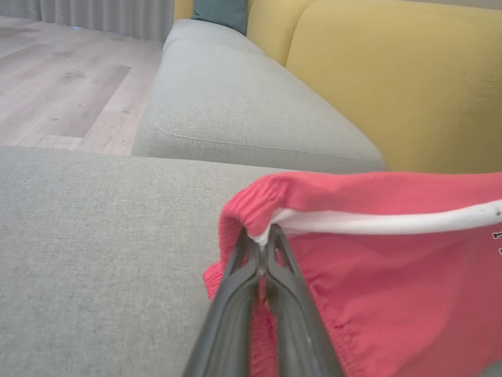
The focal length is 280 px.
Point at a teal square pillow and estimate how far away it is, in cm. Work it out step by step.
Pixel: (219, 8)
Edges: (193, 11), (247, 14)
Apparent size = sqrt((247 - 193)**2 + (14 - 11)**2) = 54 px
Real size ~ 43.7 cm
Distance = focal length * real size / apparent size = 280 * 43.7 / 54 = 226.6 cm
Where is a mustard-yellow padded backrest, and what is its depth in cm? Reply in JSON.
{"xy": [451, 78], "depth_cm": 55.0}
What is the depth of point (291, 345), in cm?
6.3
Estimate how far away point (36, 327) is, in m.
0.149
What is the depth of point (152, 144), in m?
0.497
